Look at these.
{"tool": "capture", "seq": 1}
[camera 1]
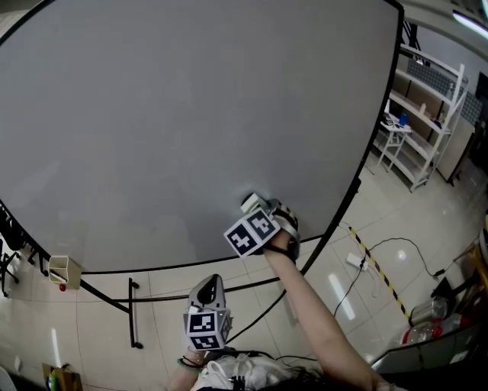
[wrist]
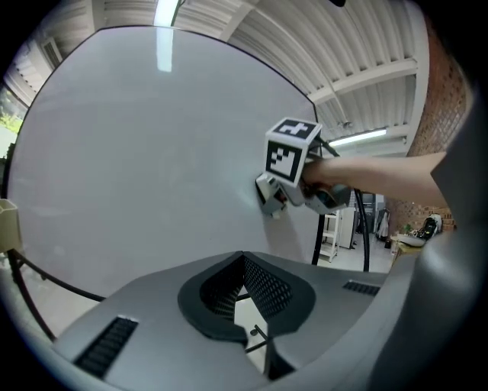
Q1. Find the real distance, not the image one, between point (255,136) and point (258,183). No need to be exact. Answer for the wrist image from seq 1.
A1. ~136 millimetres.

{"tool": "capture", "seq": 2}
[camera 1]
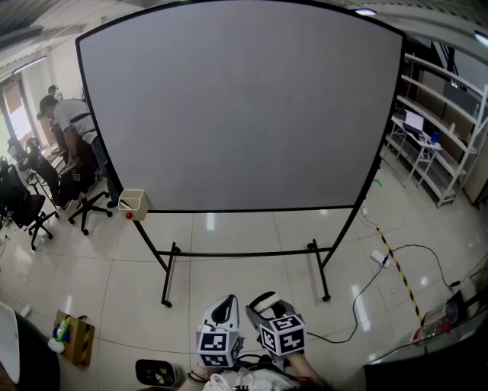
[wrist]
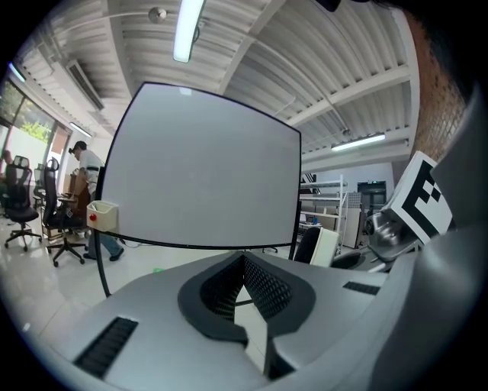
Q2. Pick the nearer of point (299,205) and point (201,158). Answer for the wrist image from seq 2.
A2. Point (201,158).

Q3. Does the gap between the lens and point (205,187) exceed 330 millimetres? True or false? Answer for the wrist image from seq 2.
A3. True.

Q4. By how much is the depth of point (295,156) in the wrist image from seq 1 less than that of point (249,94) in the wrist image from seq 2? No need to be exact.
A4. 1518 millimetres.

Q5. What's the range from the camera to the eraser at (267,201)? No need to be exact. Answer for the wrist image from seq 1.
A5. ~264 millimetres.

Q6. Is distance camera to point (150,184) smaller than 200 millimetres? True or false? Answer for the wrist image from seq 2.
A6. False.

